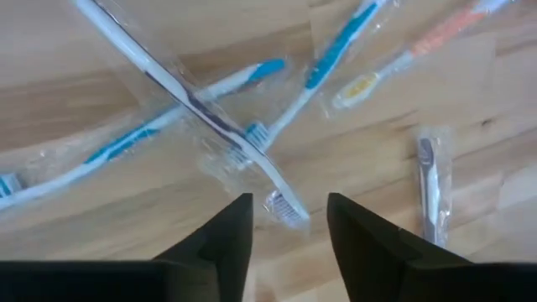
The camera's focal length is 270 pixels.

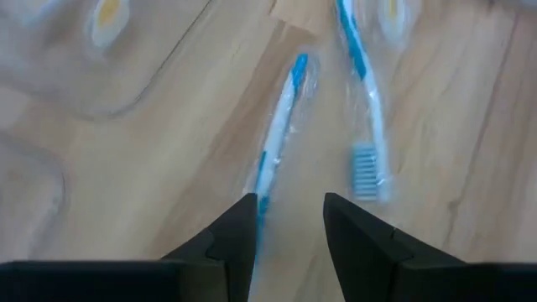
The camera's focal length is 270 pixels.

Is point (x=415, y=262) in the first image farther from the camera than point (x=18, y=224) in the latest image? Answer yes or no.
no
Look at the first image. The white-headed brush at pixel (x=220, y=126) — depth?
approx. 16.3 centimetres
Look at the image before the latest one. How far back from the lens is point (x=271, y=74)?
approx. 16.2 centimetres
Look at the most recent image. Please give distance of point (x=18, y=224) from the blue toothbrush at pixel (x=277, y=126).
approx. 13.7 centimetres
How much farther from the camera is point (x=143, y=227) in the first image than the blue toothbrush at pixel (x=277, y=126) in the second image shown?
2.4 centimetres
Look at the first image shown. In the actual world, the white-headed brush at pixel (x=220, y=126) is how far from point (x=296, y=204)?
approx. 8.0 centimetres
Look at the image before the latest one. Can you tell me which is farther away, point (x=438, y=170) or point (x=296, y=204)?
point (x=438, y=170)
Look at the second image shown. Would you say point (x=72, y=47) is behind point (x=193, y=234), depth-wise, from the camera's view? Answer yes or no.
yes
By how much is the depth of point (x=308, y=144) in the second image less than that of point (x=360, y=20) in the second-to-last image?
2.2 centimetres
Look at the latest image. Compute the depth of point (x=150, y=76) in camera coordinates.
approx. 15.4 centimetres
